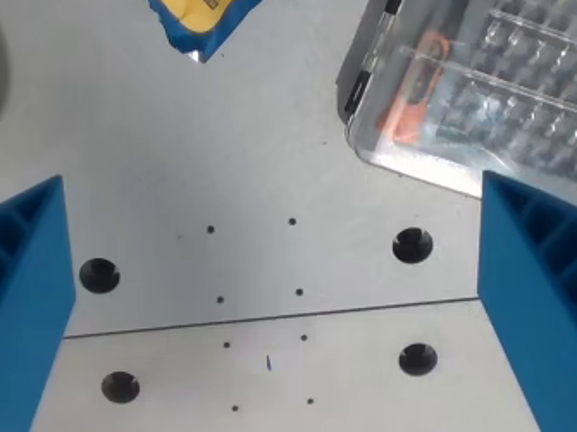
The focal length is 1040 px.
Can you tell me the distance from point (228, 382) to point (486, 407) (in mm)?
124

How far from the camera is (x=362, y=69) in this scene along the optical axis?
41.9cm

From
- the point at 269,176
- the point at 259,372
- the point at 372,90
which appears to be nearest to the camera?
the point at 372,90

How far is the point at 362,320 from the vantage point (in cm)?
47.9

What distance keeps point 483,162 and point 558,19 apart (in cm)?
6.4

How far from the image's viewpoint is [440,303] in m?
0.477

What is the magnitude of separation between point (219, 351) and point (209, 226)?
0.214ft

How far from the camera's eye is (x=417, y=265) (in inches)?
18.42

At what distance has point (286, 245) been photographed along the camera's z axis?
1.515 feet

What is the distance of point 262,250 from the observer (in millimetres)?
462

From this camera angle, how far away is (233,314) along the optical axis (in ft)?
1.566

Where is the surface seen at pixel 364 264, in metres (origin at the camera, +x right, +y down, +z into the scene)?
(0.034, 0.022, 0.467)

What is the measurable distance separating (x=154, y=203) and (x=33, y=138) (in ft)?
0.190

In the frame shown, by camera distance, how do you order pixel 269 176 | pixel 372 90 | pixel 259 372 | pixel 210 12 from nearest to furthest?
pixel 210 12, pixel 372 90, pixel 269 176, pixel 259 372

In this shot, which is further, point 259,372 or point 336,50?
point 259,372

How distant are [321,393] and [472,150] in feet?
0.480

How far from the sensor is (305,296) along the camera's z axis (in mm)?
474

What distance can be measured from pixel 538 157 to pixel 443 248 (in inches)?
2.54

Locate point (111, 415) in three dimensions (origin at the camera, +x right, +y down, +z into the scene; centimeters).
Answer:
(-8.5, 9.5, 50.0)

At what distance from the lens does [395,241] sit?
0.464m

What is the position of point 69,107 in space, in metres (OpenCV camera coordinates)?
(-0.091, -0.045, 0.431)

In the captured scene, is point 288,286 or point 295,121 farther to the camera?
point 288,286

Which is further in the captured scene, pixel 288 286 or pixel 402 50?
pixel 288 286
